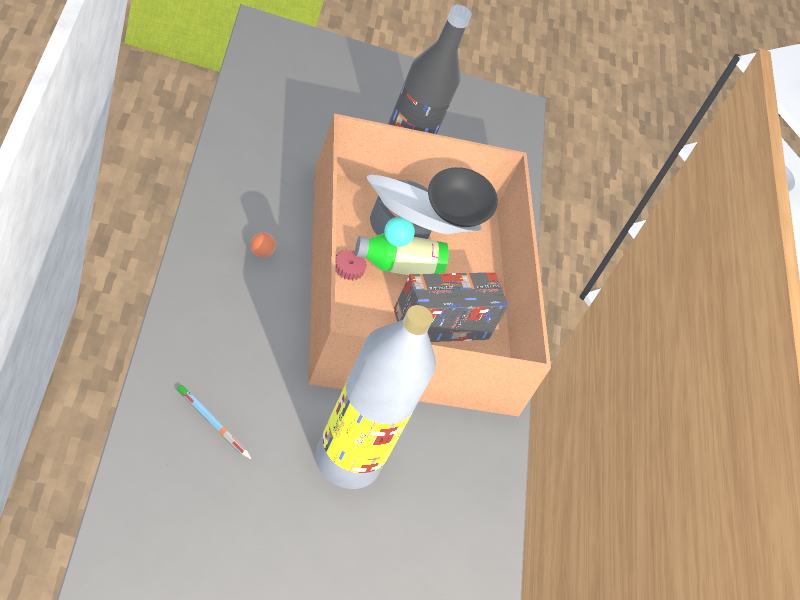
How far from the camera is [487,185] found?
1904mm

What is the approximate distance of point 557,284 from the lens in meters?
3.305

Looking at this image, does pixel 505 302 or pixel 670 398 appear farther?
pixel 670 398

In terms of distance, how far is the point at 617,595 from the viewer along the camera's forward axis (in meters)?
2.094

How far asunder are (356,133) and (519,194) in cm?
26.0

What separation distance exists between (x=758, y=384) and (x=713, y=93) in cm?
112.1

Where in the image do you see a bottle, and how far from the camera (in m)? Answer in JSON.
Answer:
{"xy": [432, 79], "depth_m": 1.882}

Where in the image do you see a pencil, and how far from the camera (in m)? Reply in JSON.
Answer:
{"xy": [212, 420], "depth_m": 1.641}

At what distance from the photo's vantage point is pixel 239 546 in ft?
5.100

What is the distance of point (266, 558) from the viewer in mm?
1555

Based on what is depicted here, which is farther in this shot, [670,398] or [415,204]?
[670,398]

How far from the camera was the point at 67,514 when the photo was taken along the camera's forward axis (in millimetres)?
2529

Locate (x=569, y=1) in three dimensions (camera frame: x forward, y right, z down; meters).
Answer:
(4.089, 0.534, -0.941)

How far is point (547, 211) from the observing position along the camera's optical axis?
3.462m

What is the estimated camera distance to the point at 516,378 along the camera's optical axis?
172.9 centimetres

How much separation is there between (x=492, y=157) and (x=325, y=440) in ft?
1.862

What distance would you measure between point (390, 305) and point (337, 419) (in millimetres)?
313

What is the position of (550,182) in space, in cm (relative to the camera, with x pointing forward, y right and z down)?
(353.7, 41.0, -32.0)

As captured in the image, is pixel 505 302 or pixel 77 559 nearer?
pixel 77 559
